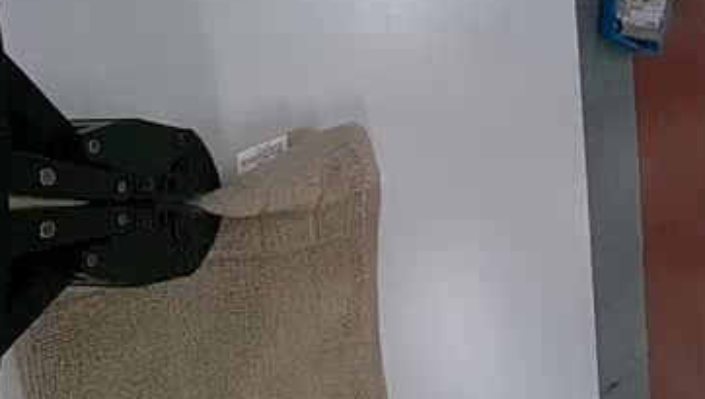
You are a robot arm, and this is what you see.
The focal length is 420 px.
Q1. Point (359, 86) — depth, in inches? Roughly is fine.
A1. Its depth is about 9 in.

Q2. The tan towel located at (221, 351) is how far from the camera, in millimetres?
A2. 212 mm.

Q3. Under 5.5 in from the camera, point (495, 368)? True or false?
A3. False

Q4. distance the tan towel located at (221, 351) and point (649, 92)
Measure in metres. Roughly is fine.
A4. approx 2.18 m

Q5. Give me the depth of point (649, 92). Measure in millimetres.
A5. I'd say 1814 mm.

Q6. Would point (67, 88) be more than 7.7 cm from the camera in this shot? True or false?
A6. True

